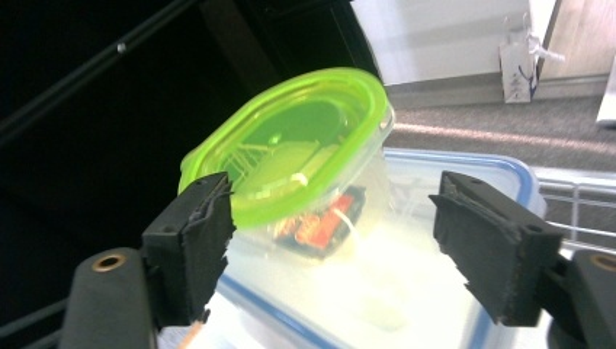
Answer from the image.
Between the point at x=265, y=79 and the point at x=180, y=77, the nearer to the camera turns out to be the point at x=180, y=77.
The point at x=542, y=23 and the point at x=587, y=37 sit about 0.3 meters from each other.
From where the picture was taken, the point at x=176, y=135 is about 1.2 meters away.
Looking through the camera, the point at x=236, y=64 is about 1.3 meters away.
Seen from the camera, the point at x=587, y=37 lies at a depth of 1.4 meters.
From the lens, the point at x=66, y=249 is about 1.0 meters away.
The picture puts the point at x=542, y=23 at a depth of 1.3 meters.
